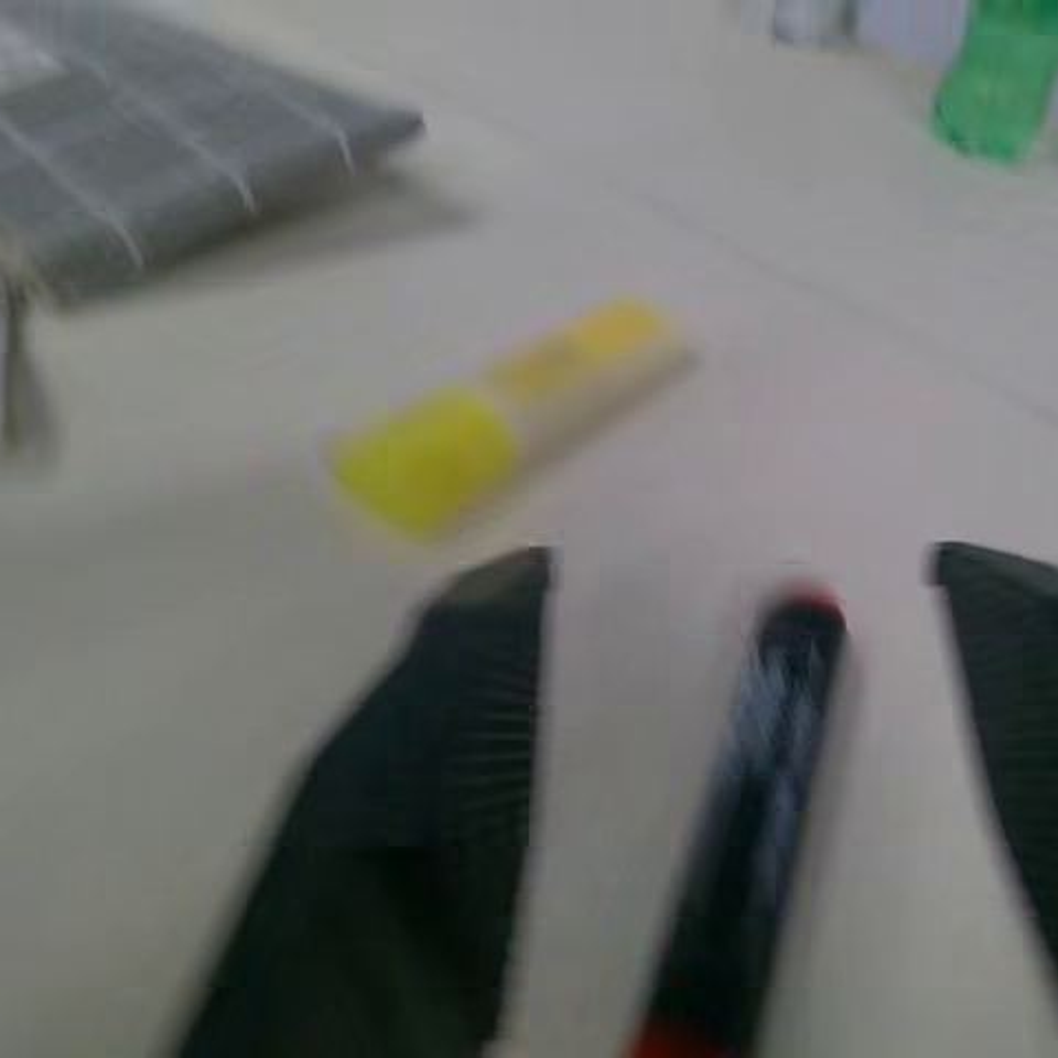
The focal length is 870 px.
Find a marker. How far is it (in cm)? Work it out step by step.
Pixel: (772, 761)
Edge pixels: (701, 817), (798, 845)
Size in the image = √((798 - 701)² + (845 - 817)²) = 101 px
True size ≈ 1.7 cm
Depth = focal length · true size / size in the image = 870 · 1.7 / 101 = 14.6 cm
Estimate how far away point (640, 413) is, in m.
0.235
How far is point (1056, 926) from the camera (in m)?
0.072
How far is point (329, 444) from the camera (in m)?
0.206
